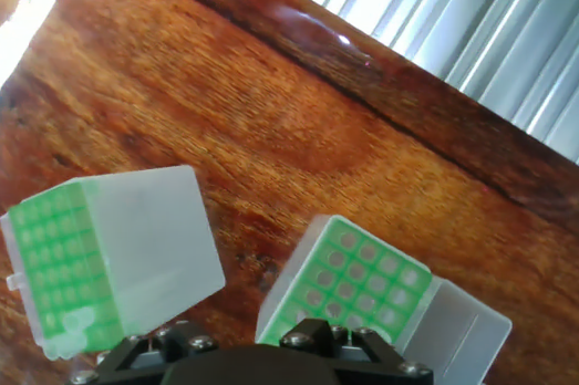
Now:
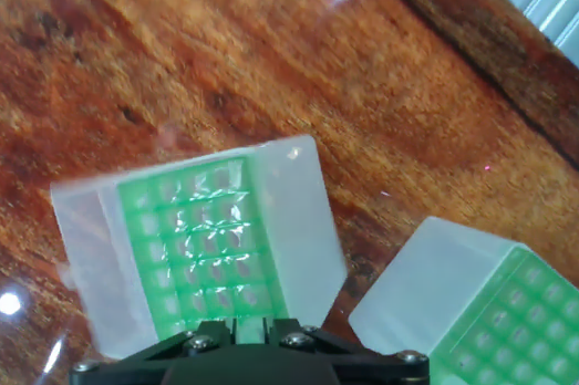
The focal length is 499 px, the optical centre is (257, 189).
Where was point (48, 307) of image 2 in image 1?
[10, 320]
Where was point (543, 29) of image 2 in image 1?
[394, 48]
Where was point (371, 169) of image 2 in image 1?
[263, 181]
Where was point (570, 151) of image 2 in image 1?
[439, 145]
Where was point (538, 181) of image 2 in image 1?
[414, 175]
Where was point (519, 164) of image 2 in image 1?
[393, 162]
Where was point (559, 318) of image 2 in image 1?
[376, 272]
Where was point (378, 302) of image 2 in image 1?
[275, 292]
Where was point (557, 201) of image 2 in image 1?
[436, 191]
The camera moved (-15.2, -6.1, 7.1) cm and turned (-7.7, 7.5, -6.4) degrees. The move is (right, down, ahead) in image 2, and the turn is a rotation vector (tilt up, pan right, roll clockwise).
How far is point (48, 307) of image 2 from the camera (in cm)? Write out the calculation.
Same point in image 1: (10, 320)
Lens distortion: small
Corrected for the turn = (10, 320) rotated by (7.7, -7.5, 6.4) degrees = (-81, 224)
Shift in x = -81 - 48 = -129 px
Pixels from centre = -81 - 257 = -338 px
Depth = (focal length * move right - pixels from centre * move ahead) / shift = (499 * (-15.2) - (-338) * 7.1) / (-129) = (-7584.8 - (-2399.8)) / (-129) = -5185 / (-129) = 40.2 cm
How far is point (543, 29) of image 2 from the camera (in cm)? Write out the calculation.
Same point in image 1: (394, 48)
Lens distortion: small
Corrected for the turn = (394, 48) rotated by (7.7, -7.5, 6.4) degrees = (349, -9)
Shift in x = 349 - 543 = -194 px
Pixels from centre = 349 - 257 = 92 px
Depth = (focal length * move right - pixels from centre * move ahead) / shift = (499 * (-15.2) - 92 * 7.1) / (-194) = (-7584.8 - 653.2) / (-194) = -8238 / (-194) = 42.5 cm
